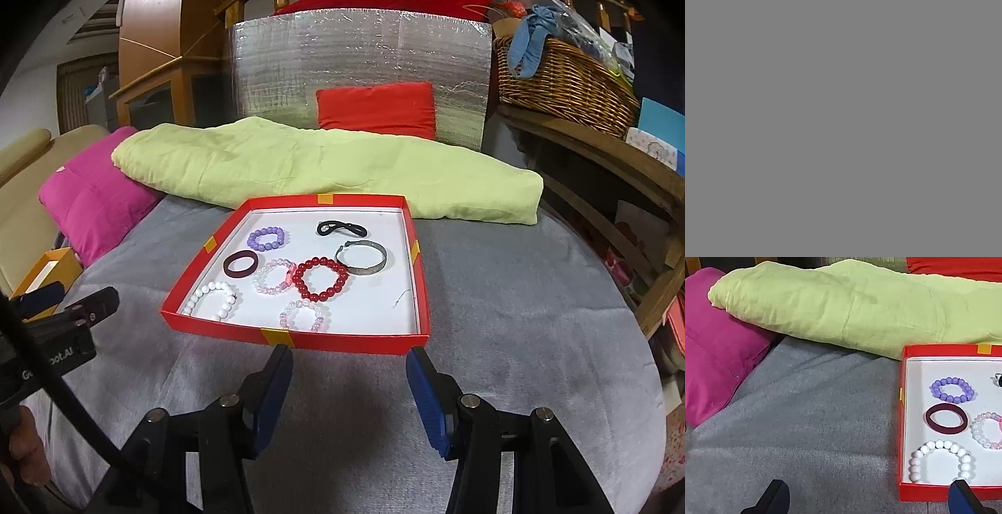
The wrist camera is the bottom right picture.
Determine whether pixel x=744, y=463 is positioned at a distance of less than 60 cm from the camera. Answer yes or no. Yes.
the depth at pixel x=873, y=455? (in cm) Leave out the unit. 26.3
Need depth of pixel x=691, y=422 from the camera. (in cm) Leave out the unit. 36.9
What's the camera depth reading for pixel x=820, y=469? (in cm) Leave out the unit. 25.8
